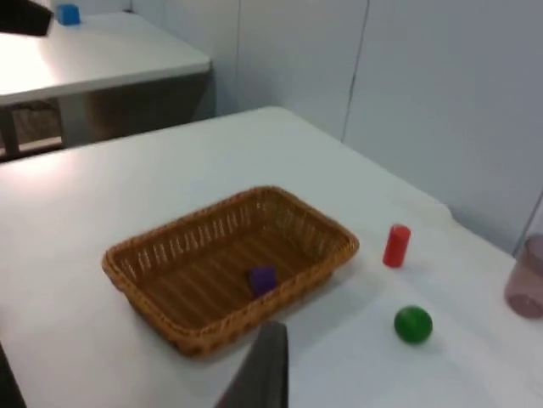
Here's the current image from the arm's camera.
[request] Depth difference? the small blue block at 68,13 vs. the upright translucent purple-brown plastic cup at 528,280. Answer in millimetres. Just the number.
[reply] 931
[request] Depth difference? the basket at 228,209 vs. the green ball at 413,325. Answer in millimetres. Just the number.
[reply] 133
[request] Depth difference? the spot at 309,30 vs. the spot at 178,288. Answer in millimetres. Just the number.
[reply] 415
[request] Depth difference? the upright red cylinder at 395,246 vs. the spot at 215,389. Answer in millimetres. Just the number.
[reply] 177
